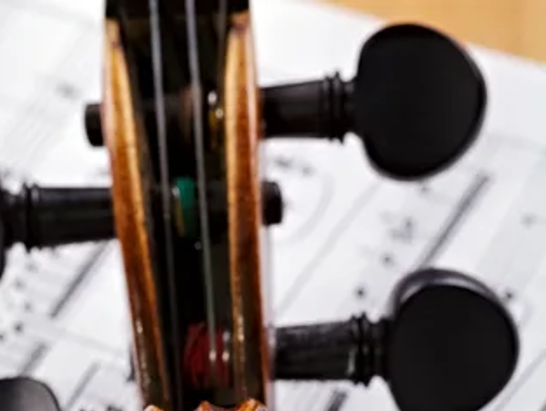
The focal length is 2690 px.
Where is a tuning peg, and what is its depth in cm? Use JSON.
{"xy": [414, 347], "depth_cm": 49.6}
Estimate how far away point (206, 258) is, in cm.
49.8
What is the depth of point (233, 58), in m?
0.49
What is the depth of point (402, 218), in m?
0.58
